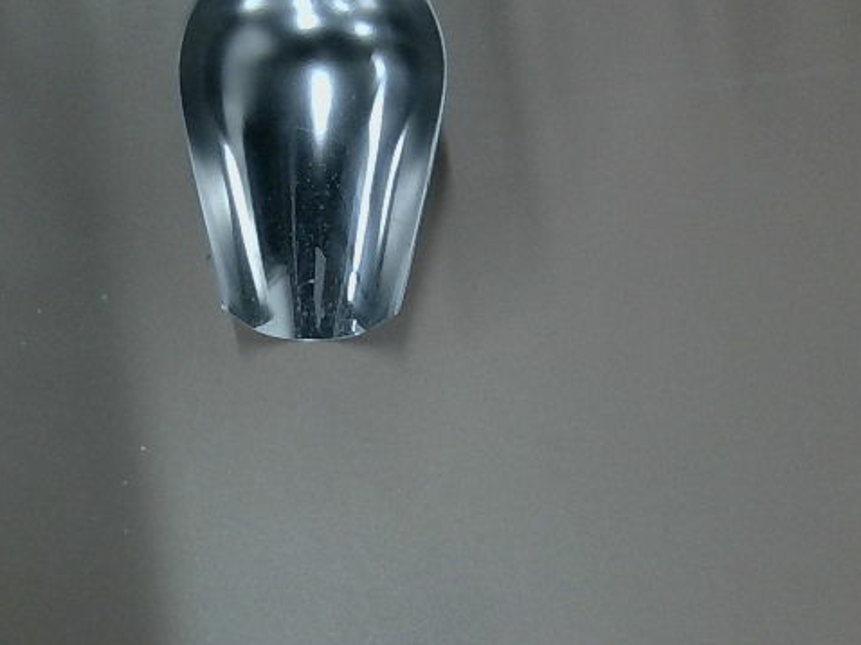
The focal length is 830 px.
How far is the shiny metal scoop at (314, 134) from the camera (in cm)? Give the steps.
Physical span ≈ 9.1 cm
Edges: (190, 134), (436, 134)
Apparent span = 436 − 190 = 246 px
Distance = focal length × physical span ÷ apparent span = 830 × 9.1 ÷ 246 = 30.7 cm
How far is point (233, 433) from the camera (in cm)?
34.4
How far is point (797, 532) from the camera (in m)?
0.350
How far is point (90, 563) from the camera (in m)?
0.346
